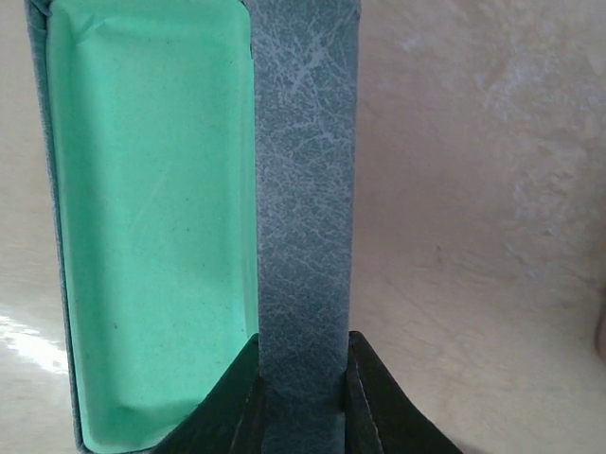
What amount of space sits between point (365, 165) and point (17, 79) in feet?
0.498

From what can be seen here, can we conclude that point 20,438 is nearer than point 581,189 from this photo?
Yes

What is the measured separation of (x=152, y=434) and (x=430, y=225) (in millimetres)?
144

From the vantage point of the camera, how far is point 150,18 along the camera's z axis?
0.119 m

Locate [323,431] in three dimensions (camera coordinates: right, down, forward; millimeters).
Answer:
(4, 40, 71)

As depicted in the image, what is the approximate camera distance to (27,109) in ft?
0.503

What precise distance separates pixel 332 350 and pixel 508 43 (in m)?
0.183

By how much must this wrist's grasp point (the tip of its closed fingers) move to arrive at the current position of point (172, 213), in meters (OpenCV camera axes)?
(-0.048, -0.038, 0.038)

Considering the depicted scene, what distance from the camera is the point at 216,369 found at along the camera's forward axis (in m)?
0.143

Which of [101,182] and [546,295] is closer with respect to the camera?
[101,182]

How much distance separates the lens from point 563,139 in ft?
0.594

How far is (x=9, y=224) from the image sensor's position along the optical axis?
0.501 ft

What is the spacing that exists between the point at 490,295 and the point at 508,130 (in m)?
0.080

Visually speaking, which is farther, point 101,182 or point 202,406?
point 101,182

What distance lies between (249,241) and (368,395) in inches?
3.33

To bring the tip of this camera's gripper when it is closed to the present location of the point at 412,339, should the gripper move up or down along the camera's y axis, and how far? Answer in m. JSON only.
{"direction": "down", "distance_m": 0.020}

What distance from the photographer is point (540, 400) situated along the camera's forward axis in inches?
7.08

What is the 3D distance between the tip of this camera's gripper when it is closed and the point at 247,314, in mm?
50

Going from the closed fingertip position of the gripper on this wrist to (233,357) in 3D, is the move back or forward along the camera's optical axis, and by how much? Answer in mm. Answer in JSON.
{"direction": "forward", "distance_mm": 48}

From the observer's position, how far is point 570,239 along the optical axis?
0.182 m

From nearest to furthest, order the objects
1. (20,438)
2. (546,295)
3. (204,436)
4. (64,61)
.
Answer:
1. (204,436)
2. (64,61)
3. (20,438)
4. (546,295)

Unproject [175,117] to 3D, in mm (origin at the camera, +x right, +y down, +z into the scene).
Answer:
(-45, -38, 129)

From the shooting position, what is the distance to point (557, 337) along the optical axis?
0.181 metres

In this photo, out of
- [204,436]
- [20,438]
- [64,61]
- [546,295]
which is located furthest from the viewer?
[546,295]

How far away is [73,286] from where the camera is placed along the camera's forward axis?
124mm

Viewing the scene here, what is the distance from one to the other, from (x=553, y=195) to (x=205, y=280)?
16.9 centimetres

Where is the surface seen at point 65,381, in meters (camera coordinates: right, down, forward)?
(-0.101, 0.066, 0.155)
